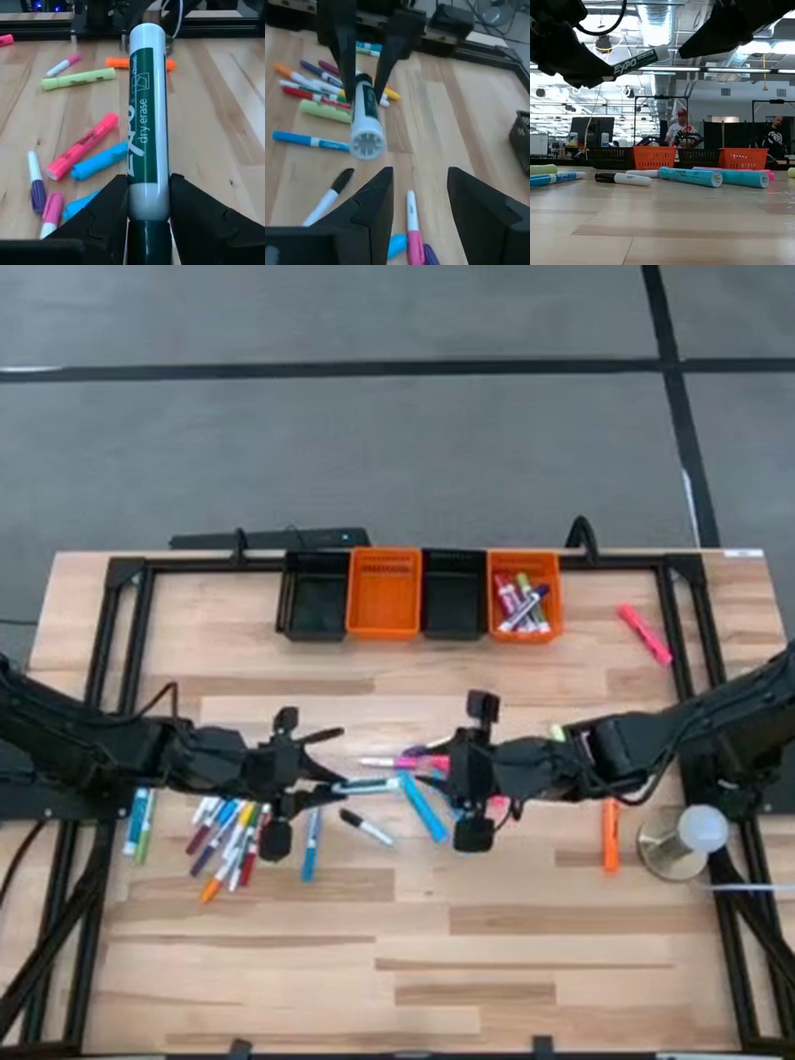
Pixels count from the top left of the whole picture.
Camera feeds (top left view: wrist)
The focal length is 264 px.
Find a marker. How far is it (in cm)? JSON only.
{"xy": [147, 115], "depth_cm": 10.7}
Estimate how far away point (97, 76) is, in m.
0.436
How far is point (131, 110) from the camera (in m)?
0.113
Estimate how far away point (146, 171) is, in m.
0.098
